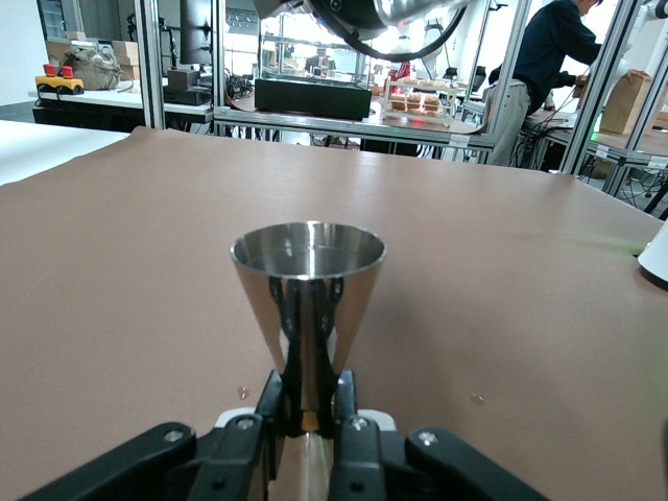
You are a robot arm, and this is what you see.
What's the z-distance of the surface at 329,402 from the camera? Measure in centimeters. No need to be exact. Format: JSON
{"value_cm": 14}

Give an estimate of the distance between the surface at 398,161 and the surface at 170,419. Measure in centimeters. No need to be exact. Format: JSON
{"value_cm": 92}

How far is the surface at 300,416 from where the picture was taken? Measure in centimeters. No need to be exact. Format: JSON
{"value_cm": 14}

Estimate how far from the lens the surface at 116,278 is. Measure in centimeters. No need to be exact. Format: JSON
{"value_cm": 42}

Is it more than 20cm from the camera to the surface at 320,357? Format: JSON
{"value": false}

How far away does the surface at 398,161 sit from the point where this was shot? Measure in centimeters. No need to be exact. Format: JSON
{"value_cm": 107}

